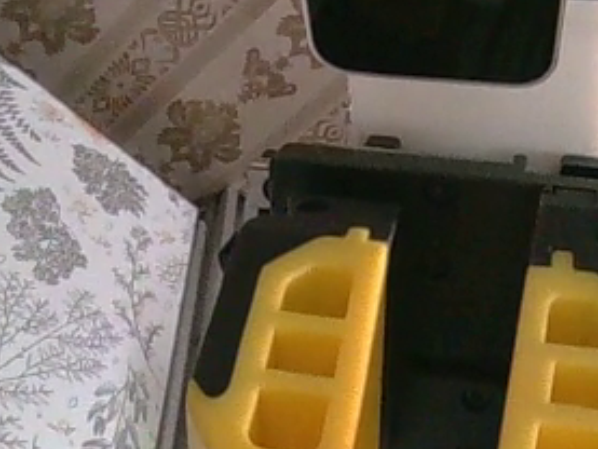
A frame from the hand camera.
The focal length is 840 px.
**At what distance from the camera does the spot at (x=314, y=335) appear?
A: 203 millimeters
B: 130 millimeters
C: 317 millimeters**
B

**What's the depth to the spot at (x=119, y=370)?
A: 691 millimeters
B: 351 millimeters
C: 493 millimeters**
C

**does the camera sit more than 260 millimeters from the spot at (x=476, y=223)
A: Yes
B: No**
B

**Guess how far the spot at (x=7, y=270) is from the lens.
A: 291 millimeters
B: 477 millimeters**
B

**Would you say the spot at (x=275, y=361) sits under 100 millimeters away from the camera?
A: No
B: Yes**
A

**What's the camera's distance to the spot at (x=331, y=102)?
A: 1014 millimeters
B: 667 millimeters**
B

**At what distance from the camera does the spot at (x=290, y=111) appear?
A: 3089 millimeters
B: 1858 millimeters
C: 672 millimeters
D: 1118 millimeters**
C

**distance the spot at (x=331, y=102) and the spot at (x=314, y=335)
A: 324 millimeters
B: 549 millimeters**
B

